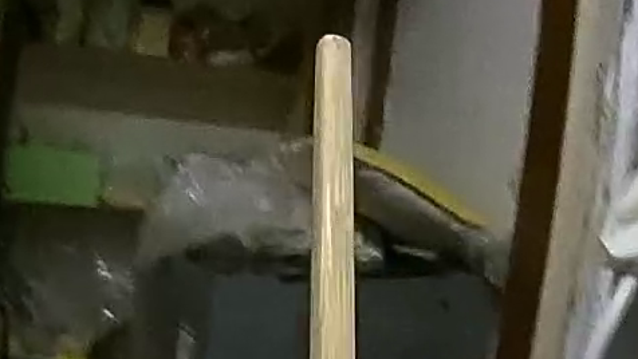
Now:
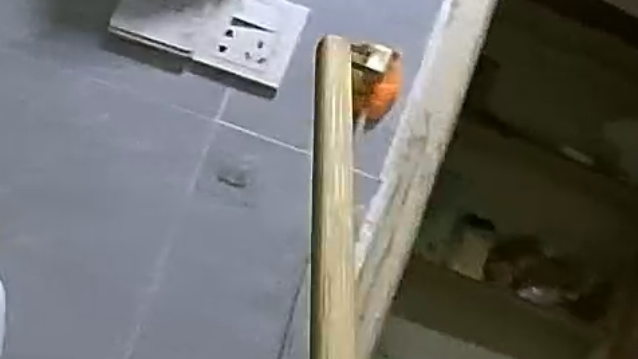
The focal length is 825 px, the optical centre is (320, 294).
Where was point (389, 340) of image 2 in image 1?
[91, 136]
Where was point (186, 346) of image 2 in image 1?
out of view
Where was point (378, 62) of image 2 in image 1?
out of view
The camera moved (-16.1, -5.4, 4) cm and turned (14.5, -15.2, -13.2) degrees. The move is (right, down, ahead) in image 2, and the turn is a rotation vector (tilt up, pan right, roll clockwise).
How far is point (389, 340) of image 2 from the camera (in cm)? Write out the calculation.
In image 1: (91, 136)
Lens distortion: too large to triangulate
Estimated depth ~ 209.8 cm
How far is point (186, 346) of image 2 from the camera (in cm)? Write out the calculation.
In image 1: out of view, so can't triangulate
Estimated depth ~ 73.1 cm
